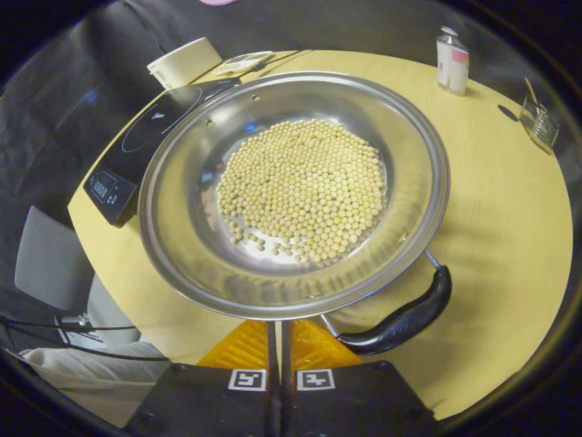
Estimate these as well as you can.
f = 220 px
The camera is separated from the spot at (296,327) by 4.3 inches.
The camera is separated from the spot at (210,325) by 6.8 inches.
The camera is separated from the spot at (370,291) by 3.9 inches.
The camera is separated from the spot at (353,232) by 6.8 inches.
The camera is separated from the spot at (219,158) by 9.2 inches.
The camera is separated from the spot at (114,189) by 9.7 inches.
